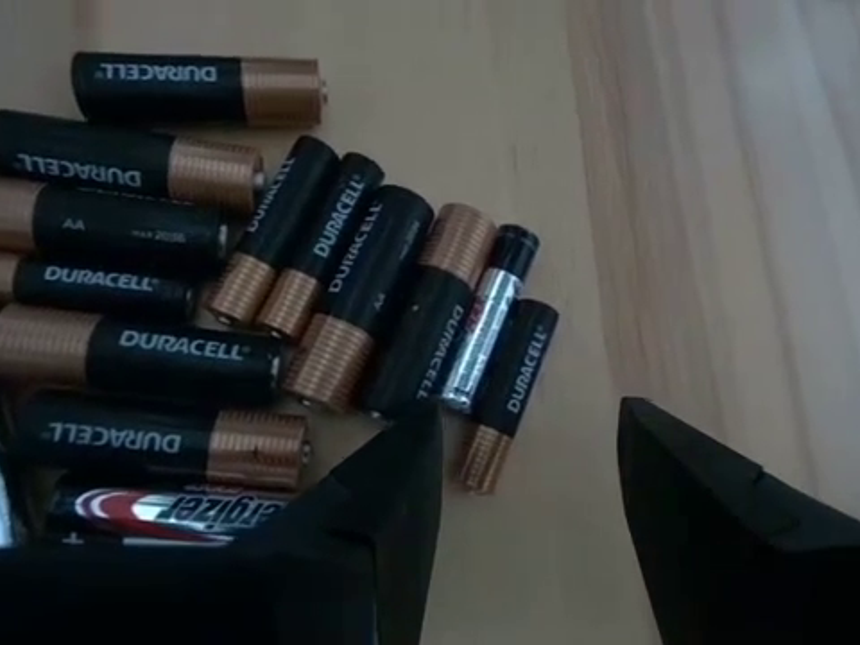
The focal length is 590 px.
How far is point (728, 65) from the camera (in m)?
0.167
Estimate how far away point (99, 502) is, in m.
0.101
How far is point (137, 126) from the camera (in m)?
0.124
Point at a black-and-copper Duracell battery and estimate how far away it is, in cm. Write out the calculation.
Pixel: (133, 88)
Edge pixels: (73, 87), (324, 95)
Apparent size = √((324 − 73)² + (95 − 87)²) = 251 px
True size ≈ 5.0 cm
Distance = focal length × true size / apparent size = 590 × 5.0 / 251 = 11.8 cm
